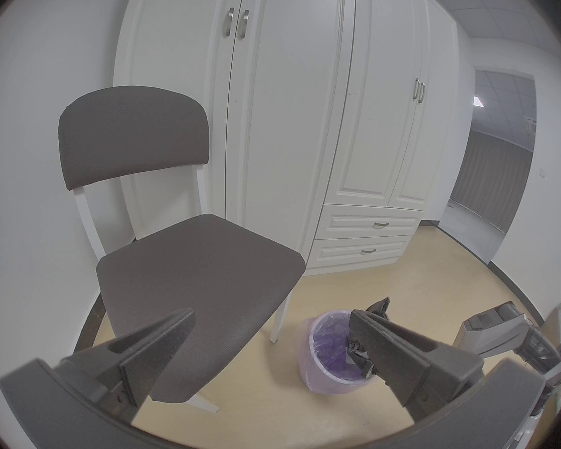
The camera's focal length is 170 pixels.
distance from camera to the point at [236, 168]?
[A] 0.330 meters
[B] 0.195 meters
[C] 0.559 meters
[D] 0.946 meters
C

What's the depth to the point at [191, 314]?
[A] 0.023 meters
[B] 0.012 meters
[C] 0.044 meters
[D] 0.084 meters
D

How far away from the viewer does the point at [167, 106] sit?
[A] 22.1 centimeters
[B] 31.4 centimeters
B

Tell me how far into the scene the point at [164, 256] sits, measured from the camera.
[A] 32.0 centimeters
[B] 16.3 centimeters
A

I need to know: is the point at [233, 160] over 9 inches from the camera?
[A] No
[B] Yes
B

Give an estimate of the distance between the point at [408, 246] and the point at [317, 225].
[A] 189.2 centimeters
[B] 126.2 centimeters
B

